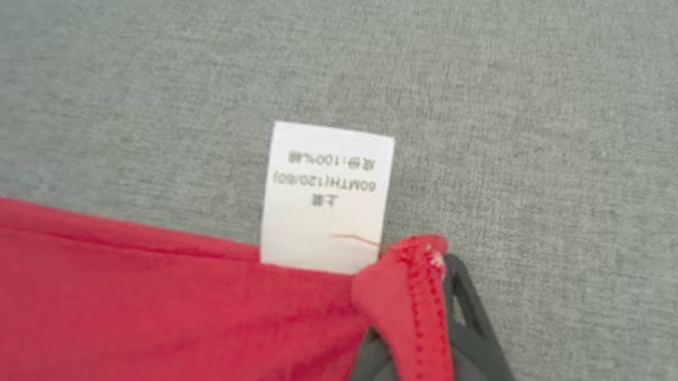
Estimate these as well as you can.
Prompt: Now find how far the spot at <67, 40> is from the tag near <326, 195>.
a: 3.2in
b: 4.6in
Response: b

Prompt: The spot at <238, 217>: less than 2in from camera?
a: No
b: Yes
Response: a

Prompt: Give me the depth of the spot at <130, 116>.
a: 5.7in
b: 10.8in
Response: a

